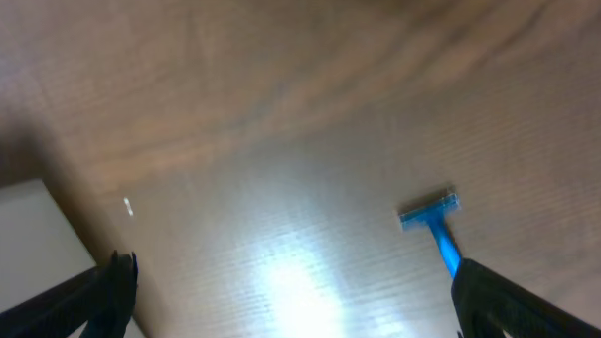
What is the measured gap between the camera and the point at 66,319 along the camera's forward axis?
0.067 metres

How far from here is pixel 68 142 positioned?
26.2cm

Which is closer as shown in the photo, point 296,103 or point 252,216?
point 296,103

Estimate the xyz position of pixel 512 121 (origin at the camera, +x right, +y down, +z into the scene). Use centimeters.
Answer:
(14.1, -3.1, 21.6)

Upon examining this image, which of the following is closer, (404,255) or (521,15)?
(521,15)

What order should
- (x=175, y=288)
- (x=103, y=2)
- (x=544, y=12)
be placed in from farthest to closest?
(x=175, y=288), (x=103, y=2), (x=544, y=12)

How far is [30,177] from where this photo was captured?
0.899ft

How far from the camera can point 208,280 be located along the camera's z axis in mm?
273

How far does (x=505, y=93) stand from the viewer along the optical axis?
0.213m

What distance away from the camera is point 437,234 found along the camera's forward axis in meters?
0.232

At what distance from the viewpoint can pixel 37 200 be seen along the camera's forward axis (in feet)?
0.850

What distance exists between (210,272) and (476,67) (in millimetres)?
253

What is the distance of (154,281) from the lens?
0.280 metres

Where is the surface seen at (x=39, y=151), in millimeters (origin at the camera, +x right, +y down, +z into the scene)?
(-223, -15, 268)

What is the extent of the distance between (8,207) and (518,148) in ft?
1.217

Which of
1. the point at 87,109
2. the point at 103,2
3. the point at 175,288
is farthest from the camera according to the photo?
the point at 175,288

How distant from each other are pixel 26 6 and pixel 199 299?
0.273 meters

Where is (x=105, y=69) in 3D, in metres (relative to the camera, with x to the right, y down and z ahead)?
(-0.152, -0.078, 0.245)

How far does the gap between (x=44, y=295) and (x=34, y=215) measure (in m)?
0.244

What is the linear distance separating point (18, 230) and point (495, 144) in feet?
1.149

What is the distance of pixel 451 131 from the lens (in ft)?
0.730

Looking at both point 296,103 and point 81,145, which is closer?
point 296,103

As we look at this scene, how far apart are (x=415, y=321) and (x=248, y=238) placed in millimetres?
147
